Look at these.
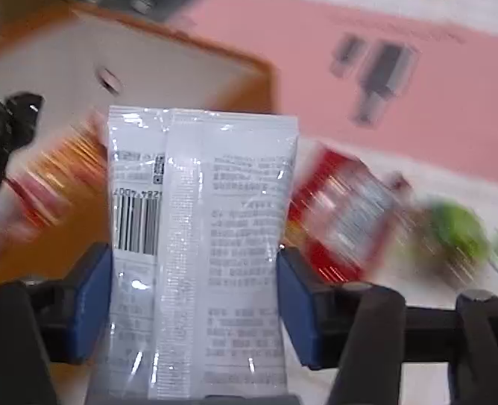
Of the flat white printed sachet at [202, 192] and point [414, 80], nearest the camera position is the flat white printed sachet at [202, 192].
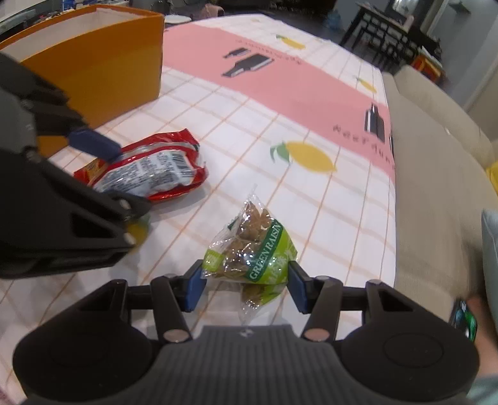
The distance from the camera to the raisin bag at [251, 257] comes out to 4.9 in.
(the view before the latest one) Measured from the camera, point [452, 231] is 12.8 in away.
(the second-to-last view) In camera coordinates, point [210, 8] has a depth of 28.4 in.
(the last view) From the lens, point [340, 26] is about 136.2 in away.
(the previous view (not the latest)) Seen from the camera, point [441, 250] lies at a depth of 13.2 in.
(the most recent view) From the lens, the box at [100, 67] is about 6.6 in away.
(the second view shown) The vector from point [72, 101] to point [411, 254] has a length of 17.3 in.
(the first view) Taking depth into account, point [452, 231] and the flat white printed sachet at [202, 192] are 9.2 in apart.
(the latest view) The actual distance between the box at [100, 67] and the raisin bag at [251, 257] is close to 8.4 in.
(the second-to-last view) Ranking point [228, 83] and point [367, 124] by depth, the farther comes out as point [367, 124].
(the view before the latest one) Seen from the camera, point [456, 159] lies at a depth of 18.7 in.
